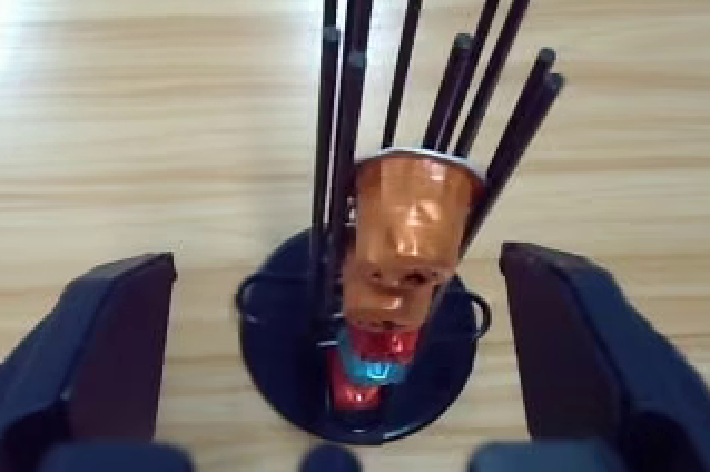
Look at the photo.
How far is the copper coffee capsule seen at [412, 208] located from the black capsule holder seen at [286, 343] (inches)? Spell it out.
six inches

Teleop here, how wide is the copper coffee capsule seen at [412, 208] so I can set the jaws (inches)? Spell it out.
one inch

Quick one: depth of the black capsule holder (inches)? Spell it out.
twelve inches

